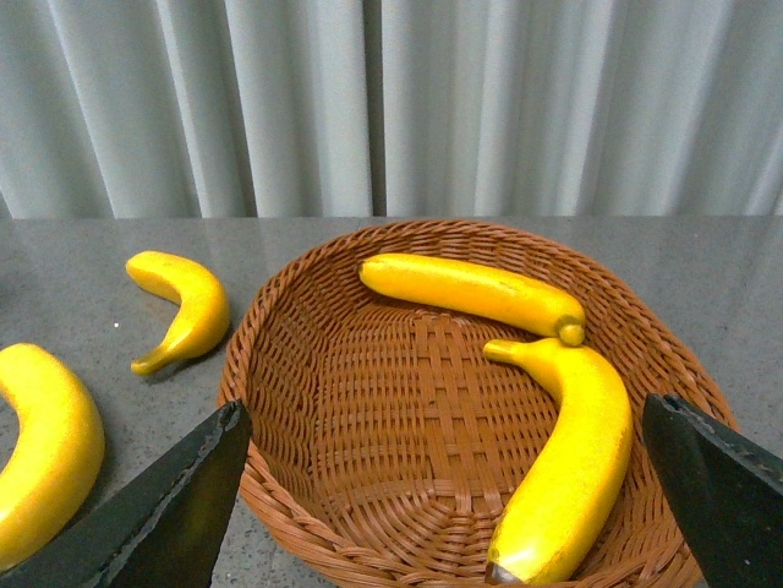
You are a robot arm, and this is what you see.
To bring the banana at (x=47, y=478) to the apple basket at (x=395, y=444), should the robot move it toward the left or the right side of the image?
right
Does forward motion of 60 millimetres put the gripper's fingertips on the far side of the point level with the banana? Answer yes or no.
No
If the gripper were moved 74 millimetres forward, would its fingertips pass beyond the apple basket at (x=395, y=444)? Answer yes or no.
No
